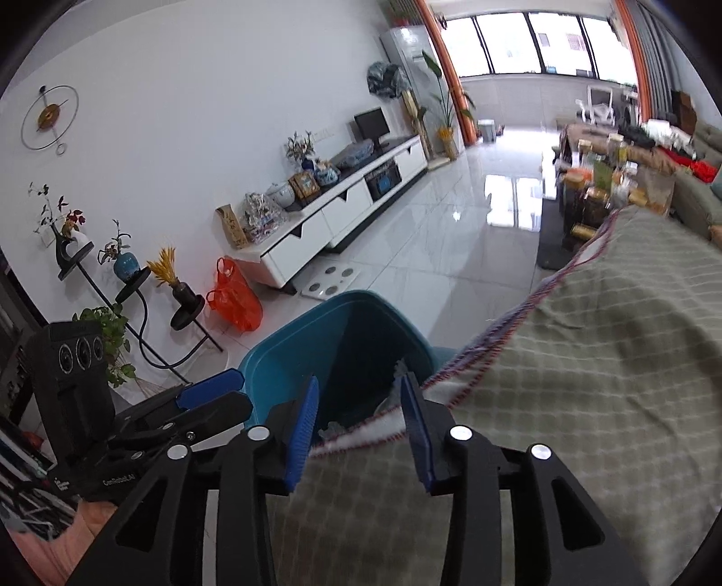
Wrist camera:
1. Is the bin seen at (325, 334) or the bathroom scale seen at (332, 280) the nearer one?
the bin
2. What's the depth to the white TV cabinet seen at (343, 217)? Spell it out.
one hundred seventy-four centimetres
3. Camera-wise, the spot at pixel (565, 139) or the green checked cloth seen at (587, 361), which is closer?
the green checked cloth seen at (587, 361)
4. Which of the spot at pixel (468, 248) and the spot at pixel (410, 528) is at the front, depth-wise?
the spot at pixel (410, 528)
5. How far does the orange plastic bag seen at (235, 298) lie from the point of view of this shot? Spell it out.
one hundred forty-two centimetres
